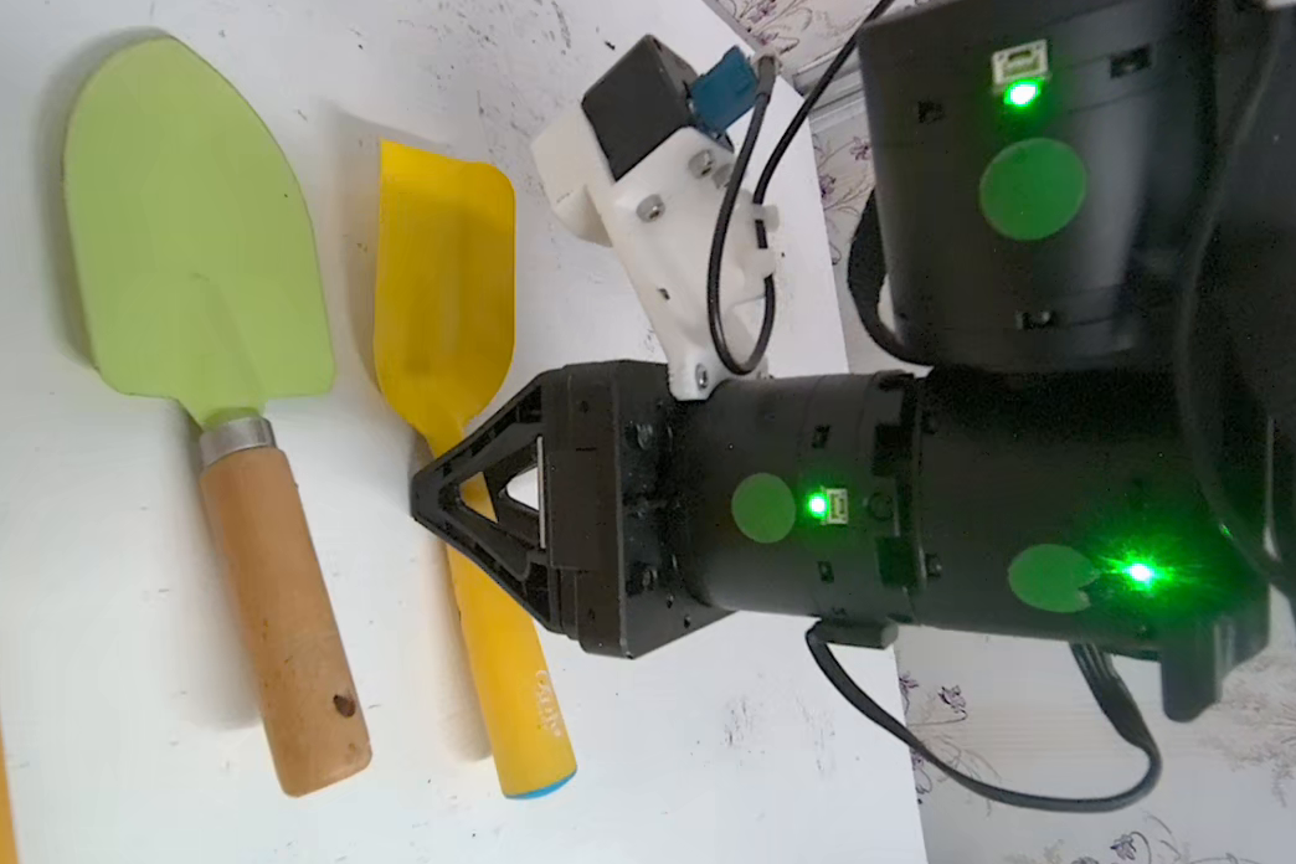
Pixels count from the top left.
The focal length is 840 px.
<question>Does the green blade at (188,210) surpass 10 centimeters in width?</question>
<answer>no</answer>
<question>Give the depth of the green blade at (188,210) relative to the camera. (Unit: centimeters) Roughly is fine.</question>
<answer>23 centimeters</answer>
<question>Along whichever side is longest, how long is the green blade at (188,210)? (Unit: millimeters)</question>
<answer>100 millimeters</answer>
